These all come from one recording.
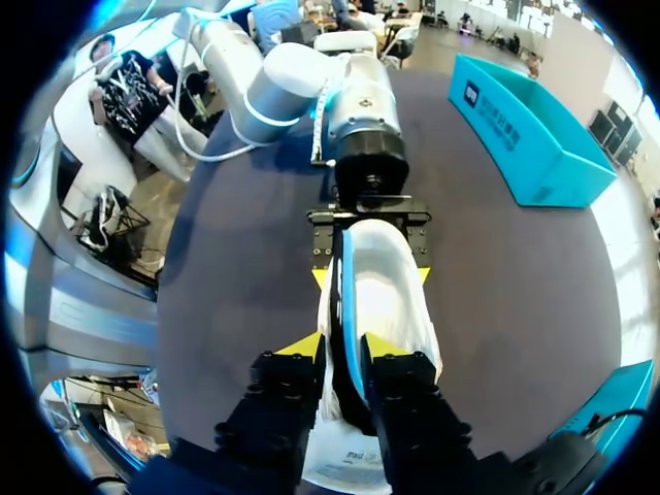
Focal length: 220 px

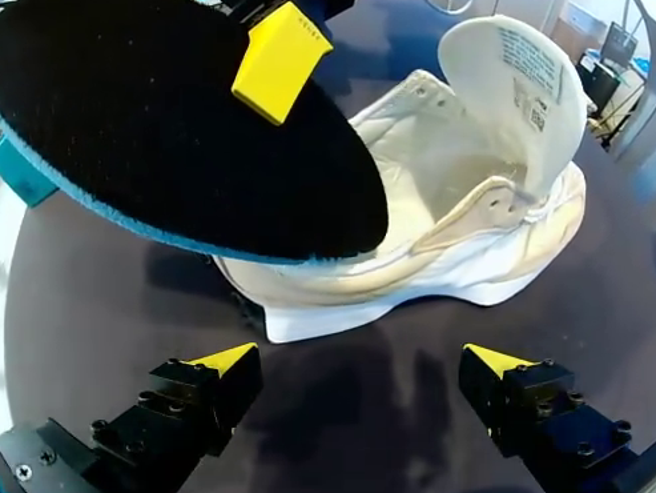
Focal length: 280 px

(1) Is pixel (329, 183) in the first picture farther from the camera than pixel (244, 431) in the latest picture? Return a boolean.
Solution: true
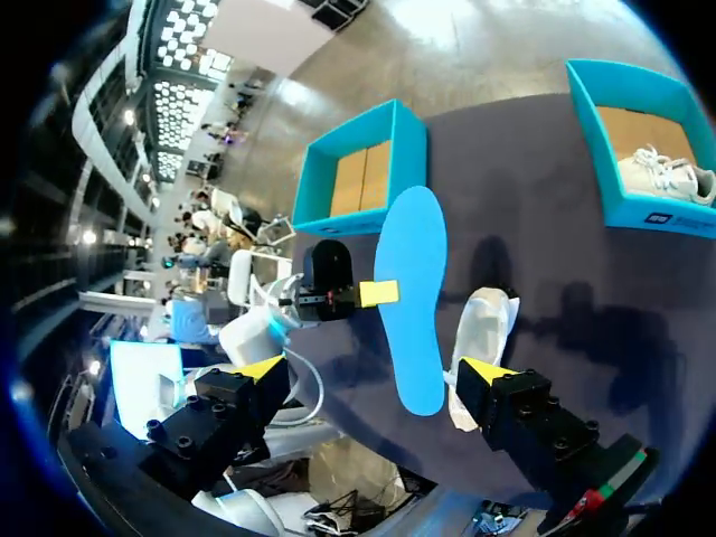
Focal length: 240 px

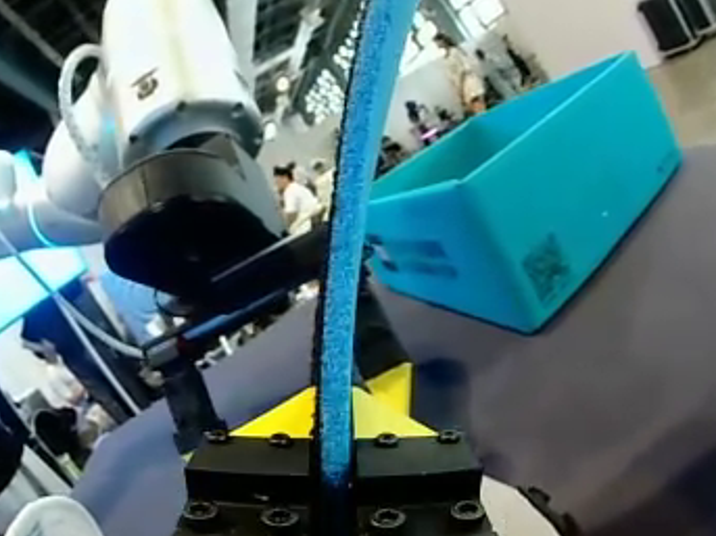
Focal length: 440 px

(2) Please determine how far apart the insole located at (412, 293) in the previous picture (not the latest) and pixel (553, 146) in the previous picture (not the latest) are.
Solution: 44.9 cm
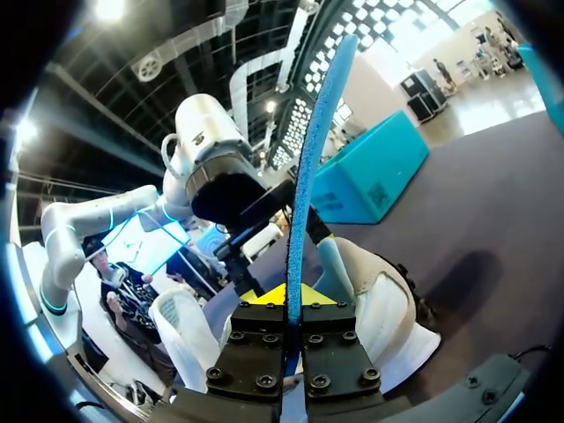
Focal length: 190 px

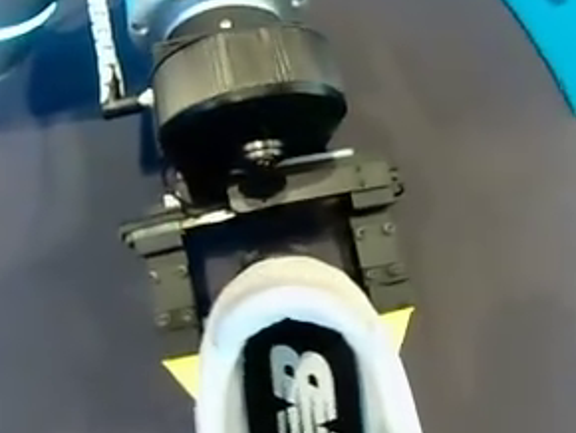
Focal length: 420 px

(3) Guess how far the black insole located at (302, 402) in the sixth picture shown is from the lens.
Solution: 18.3 cm
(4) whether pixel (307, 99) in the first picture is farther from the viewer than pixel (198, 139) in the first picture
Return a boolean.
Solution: false
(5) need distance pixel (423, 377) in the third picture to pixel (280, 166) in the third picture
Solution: 366.2 cm
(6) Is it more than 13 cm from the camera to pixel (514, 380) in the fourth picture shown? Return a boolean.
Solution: true
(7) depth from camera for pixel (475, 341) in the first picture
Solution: 21.5 cm
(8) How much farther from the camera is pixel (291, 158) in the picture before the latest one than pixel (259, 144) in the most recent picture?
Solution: 708.5 cm
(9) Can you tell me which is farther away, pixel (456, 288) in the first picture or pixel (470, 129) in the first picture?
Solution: pixel (470, 129) in the first picture
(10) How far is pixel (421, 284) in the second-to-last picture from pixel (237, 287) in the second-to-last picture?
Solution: 20.7 cm
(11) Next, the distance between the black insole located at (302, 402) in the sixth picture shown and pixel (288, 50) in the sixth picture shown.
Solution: 15.2 cm
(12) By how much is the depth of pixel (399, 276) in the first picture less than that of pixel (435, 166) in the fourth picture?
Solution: 53.2 cm
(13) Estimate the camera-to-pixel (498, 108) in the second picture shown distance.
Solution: 10.7 cm
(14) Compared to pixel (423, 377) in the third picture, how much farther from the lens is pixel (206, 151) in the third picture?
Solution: 464.4 cm
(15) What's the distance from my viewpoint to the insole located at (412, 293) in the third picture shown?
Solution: 23.5 cm
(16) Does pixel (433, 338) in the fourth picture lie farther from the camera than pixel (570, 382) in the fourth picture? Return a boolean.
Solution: true
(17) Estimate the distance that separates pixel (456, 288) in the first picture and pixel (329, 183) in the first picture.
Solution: 23.7 cm
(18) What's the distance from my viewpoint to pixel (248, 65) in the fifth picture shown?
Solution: 430.9 cm
